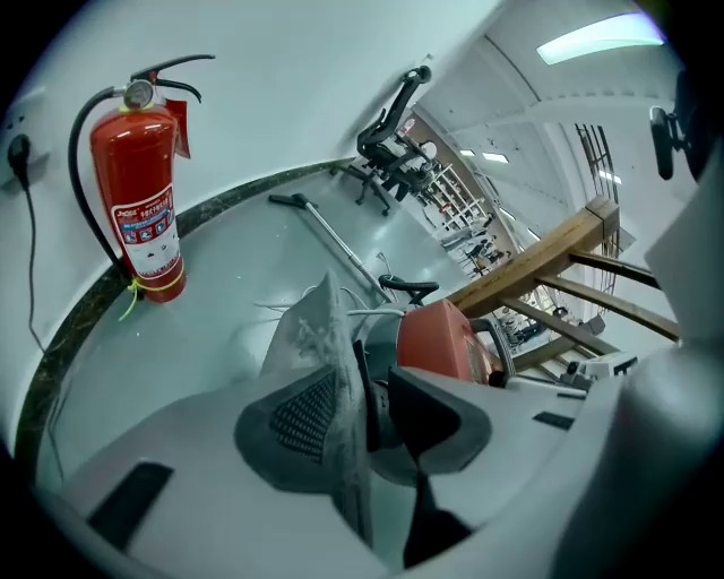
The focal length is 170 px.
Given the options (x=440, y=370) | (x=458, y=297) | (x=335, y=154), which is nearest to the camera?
(x=440, y=370)

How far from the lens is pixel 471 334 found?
0.214m

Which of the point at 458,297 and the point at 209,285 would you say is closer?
the point at 209,285

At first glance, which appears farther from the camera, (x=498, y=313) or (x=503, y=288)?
(x=498, y=313)

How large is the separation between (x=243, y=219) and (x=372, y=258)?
70.5 cm

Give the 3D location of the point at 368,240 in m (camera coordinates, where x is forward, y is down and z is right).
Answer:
(1.107, -0.302, 0.049)

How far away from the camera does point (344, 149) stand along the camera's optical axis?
4.322 feet

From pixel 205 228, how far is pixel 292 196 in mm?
444

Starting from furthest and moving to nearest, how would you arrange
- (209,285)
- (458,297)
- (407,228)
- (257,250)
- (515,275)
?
(407,228) > (458,297) > (515,275) > (257,250) > (209,285)

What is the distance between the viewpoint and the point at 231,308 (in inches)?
15.77

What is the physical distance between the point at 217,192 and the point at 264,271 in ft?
1.030

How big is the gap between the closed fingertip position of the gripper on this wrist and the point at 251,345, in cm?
42.1

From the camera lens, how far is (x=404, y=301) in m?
0.991

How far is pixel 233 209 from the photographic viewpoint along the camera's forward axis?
1.768 feet

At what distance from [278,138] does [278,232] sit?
377mm

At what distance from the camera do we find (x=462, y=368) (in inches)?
5.61

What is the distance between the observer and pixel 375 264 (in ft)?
3.300

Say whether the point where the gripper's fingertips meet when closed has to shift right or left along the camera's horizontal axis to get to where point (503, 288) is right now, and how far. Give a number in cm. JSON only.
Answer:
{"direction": "right", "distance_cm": 72.0}

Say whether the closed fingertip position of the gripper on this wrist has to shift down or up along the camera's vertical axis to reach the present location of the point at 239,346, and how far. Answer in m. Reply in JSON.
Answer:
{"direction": "down", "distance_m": 0.103}

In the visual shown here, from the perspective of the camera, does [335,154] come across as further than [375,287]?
Yes

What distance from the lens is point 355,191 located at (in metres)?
1.439

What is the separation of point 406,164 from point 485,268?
433.5 centimetres

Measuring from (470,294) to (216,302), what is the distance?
3.692 feet

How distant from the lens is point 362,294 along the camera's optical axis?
78.1cm

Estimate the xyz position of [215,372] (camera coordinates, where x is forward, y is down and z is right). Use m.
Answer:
(0.304, 0.205, -0.342)

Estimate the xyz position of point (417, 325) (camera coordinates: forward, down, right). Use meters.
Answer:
(0.194, 0.047, 0.068)

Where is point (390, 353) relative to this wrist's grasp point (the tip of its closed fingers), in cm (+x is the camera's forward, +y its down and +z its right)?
(7.9, 2.5, 2.7)
